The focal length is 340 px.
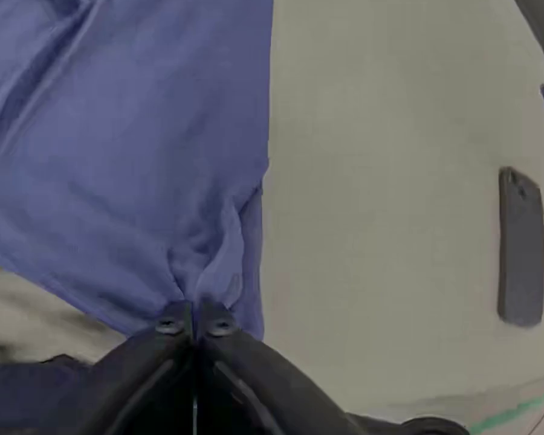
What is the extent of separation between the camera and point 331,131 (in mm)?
251

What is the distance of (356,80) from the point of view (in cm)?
27.5

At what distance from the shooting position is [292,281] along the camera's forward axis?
0.22 m

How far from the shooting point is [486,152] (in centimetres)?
31.5

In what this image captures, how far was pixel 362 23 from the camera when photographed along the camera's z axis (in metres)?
0.30

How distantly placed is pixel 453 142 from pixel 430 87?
5.9 centimetres

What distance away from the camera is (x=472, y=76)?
1.131ft

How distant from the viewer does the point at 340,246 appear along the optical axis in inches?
9.19

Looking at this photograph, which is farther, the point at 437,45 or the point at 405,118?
the point at 437,45

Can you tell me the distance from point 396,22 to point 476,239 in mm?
234

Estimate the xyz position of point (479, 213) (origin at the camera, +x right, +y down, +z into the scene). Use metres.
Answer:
(0.193, 0.004, 0.289)

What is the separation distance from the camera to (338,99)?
0.26 m

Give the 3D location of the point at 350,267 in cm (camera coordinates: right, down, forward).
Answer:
(5.4, 3.4, 23.3)

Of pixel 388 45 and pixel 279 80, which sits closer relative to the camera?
pixel 279 80

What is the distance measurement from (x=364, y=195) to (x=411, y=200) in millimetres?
46

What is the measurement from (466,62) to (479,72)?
24mm

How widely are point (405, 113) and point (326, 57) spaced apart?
0.09m

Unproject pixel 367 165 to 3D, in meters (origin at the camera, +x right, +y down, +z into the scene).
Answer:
(0.073, -0.037, 0.255)

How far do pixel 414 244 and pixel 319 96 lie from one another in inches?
5.34

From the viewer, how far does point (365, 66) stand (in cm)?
28.4

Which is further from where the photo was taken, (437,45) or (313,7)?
(437,45)
